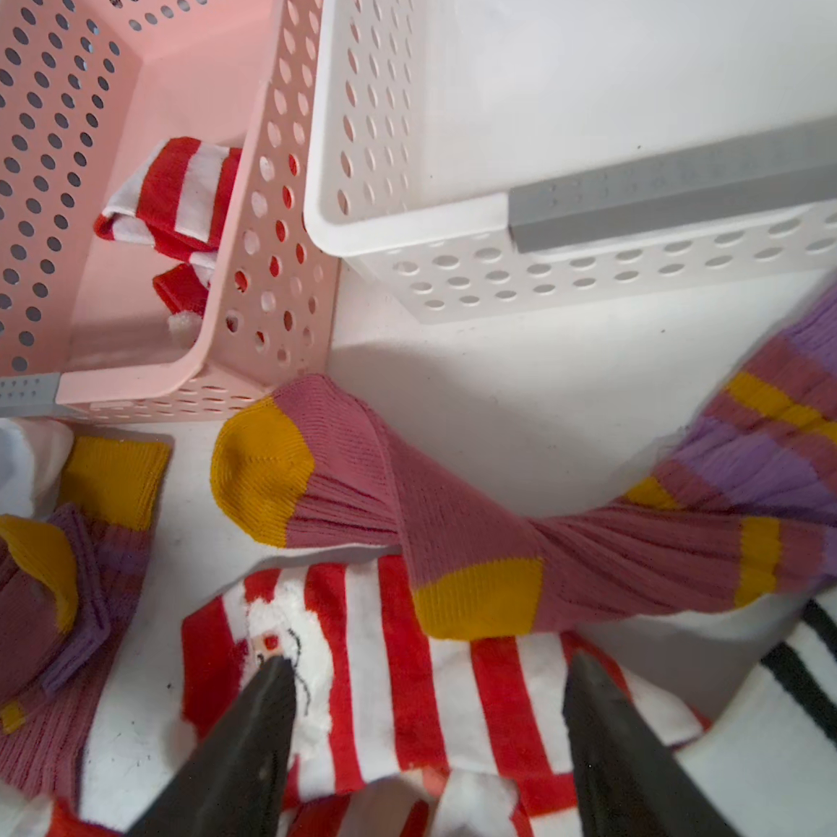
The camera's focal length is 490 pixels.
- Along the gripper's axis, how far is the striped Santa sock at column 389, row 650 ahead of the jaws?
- 5.6 cm
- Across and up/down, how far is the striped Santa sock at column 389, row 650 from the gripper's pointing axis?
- 1.4 cm left, then 6.4 cm down
